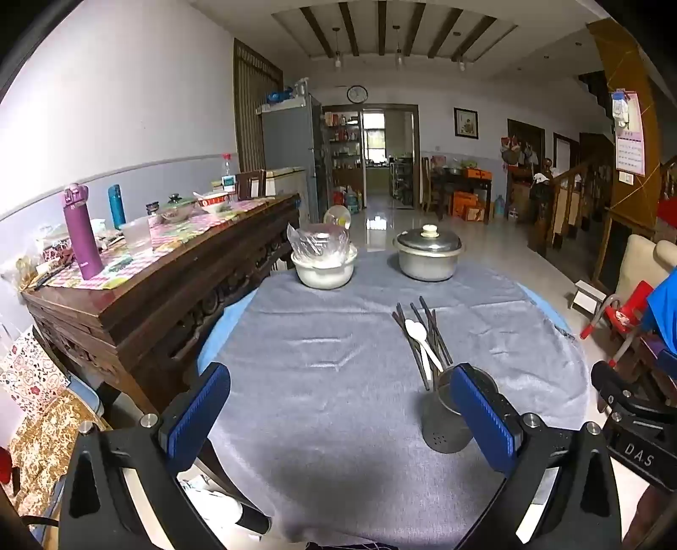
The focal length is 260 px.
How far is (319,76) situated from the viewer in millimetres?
3493

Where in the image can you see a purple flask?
(80, 232)

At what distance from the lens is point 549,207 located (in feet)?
7.477

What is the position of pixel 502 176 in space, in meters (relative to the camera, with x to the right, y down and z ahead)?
(3.162, -2.190, 3.896)

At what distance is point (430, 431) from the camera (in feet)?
0.934

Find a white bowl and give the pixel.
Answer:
(325, 270)

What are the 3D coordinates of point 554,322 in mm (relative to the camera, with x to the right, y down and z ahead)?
(542, 80, 481)

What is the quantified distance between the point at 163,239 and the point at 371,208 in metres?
4.396

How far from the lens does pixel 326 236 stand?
0.639 m

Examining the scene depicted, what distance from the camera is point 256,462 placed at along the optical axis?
280 millimetres

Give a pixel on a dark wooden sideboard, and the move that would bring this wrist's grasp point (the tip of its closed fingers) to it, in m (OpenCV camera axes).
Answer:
(148, 296), offset (-0.318, -0.025, 0.221)

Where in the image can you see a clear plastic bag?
(317, 243)

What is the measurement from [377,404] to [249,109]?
3.167 metres

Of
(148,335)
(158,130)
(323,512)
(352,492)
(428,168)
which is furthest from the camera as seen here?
(428,168)

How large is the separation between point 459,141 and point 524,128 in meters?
1.550

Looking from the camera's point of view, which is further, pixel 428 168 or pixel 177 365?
pixel 428 168

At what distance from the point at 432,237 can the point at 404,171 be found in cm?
454.7

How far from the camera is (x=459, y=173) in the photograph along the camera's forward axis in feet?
11.571

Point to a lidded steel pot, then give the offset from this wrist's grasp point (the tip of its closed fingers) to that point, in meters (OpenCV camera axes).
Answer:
(428, 254), offset (0.237, -0.130, 0.518)

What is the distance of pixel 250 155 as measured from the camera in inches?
98.81

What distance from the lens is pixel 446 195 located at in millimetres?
3984

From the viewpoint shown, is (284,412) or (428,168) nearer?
(284,412)
